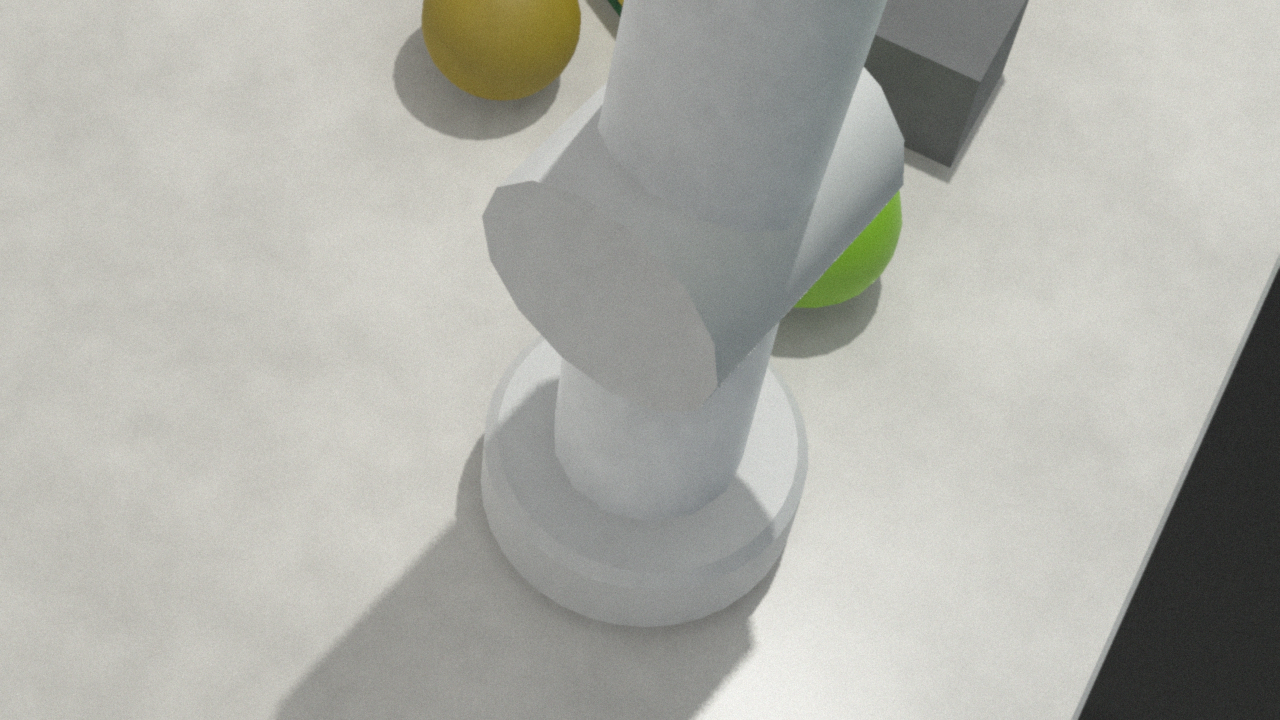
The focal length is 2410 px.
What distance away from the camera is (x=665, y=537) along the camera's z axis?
2.456ft

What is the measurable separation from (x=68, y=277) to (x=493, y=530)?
17.4 centimetres

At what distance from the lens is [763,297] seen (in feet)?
2.04

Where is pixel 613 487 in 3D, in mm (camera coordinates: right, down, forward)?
(-8, 39, 737)

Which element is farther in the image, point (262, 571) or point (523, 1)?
point (523, 1)

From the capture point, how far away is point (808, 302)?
0.81m

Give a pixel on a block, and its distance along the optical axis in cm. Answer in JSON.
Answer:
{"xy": [941, 66], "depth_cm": 83.7}

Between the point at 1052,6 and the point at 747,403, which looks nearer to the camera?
the point at 747,403

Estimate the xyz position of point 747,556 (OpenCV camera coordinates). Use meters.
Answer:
(0.034, 0.061, 0.751)

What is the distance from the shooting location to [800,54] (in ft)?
1.80

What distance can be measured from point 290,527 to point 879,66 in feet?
0.86

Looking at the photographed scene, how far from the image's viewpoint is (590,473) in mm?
740

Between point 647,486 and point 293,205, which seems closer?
point 647,486

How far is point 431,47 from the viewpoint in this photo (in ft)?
2.78

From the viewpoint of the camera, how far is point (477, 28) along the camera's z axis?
0.83 m

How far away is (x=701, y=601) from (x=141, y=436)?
19.2 cm

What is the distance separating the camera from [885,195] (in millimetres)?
658

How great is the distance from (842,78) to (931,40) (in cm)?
28.1
